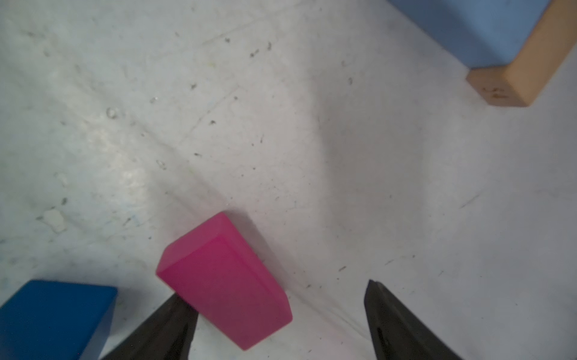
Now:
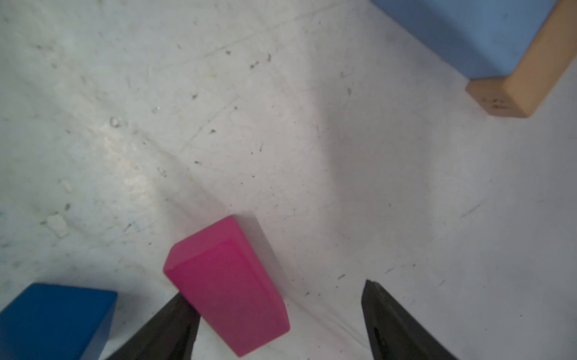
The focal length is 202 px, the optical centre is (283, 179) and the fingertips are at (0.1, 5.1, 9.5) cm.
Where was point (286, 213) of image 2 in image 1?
[287, 206]
